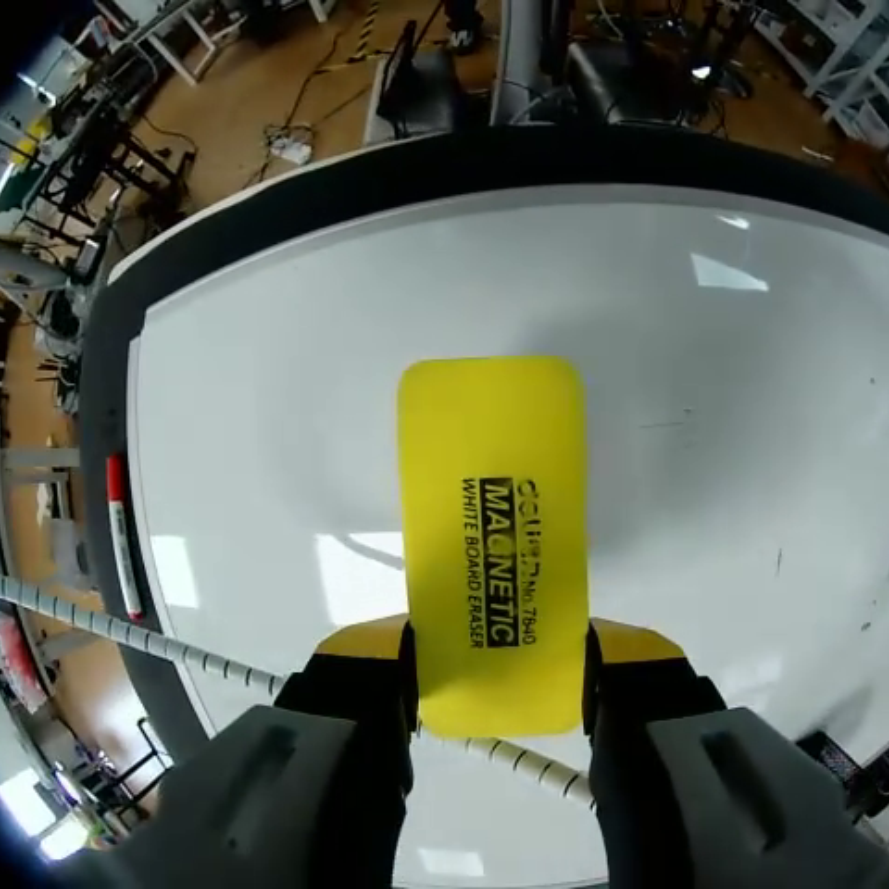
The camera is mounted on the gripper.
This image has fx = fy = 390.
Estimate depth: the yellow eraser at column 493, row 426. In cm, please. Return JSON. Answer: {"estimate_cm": 9.2}
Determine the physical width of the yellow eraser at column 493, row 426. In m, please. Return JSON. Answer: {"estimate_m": 0.043}
